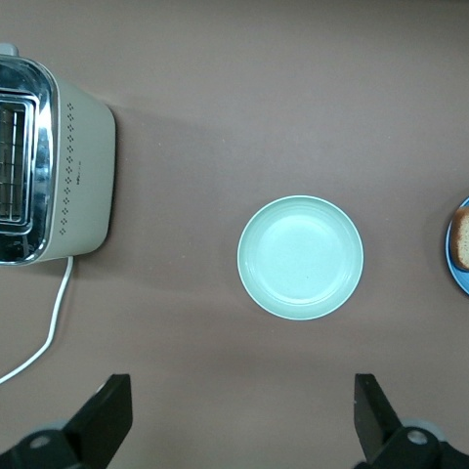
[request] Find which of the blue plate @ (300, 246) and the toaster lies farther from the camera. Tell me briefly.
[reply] The blue plate is farther.
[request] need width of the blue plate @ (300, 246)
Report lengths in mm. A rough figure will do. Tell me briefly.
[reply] Somewhere near 199 mm.
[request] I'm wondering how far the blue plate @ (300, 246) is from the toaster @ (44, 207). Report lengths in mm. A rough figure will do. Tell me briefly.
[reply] I'd say 366 mm.
